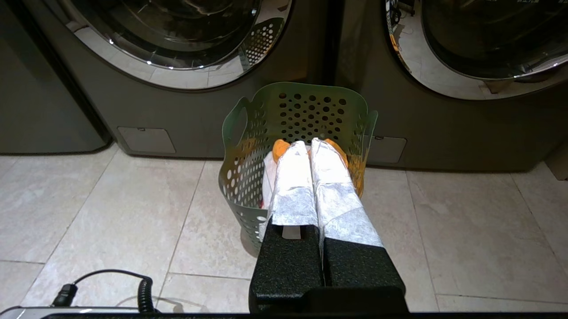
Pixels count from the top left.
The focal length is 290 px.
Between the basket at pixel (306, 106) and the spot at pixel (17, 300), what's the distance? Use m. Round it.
Around 0.86 m, point to point.
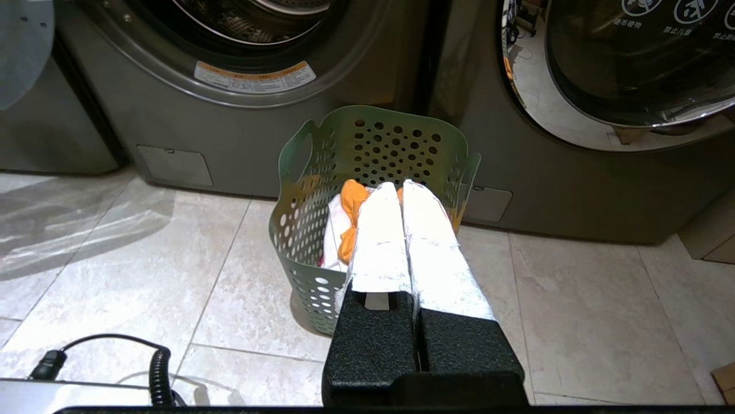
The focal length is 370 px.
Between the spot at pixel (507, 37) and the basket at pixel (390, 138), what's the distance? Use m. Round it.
Around 0.28 m, point to point.
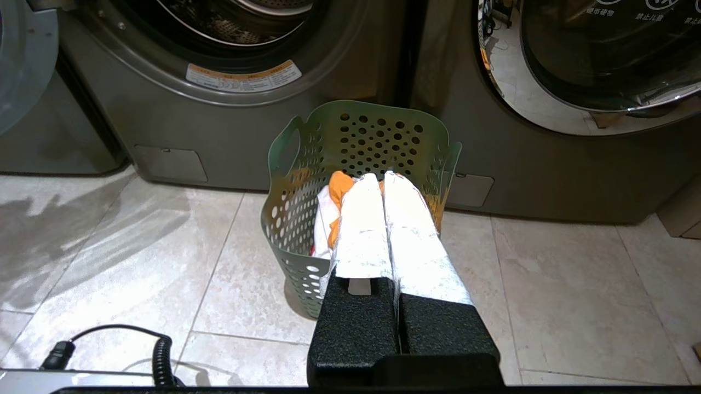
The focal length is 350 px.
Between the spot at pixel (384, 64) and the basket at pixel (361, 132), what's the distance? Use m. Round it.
Around 0.15 m, point to point.
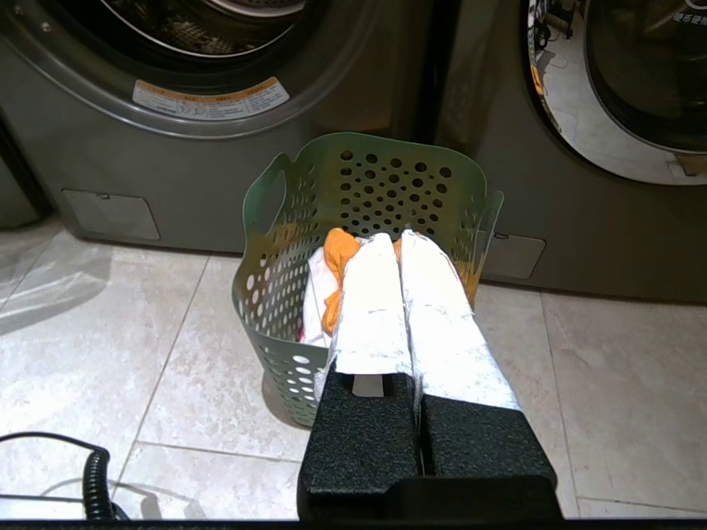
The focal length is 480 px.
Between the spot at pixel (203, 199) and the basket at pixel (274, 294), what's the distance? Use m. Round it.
Around 0.28 m, point to point.
